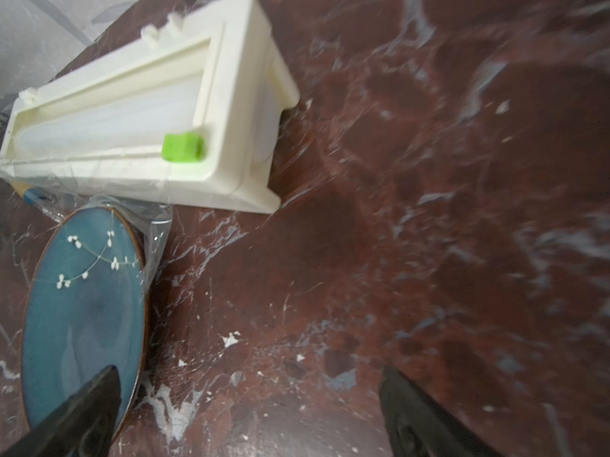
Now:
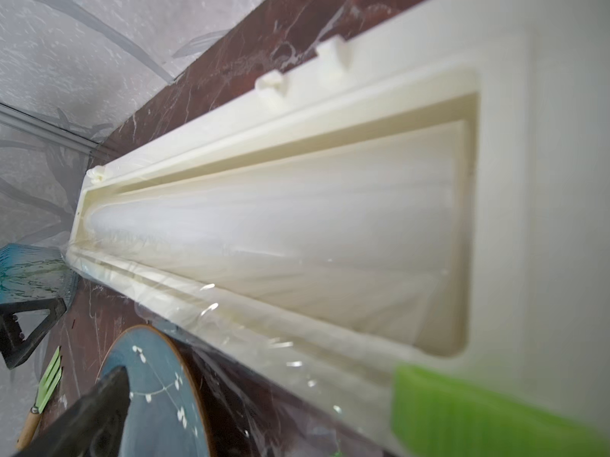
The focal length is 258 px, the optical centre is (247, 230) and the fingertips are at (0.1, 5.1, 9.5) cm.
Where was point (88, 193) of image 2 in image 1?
[19, 115]
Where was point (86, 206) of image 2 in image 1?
[17, 128]
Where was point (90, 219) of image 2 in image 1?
[21, 138]
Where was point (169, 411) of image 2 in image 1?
[104, 269]
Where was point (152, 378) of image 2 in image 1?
[87, 256]
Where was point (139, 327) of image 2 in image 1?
[75, 214]
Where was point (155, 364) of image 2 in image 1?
[90, 241]
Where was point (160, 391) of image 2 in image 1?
[95, 262]
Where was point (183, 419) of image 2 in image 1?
[116, 265]
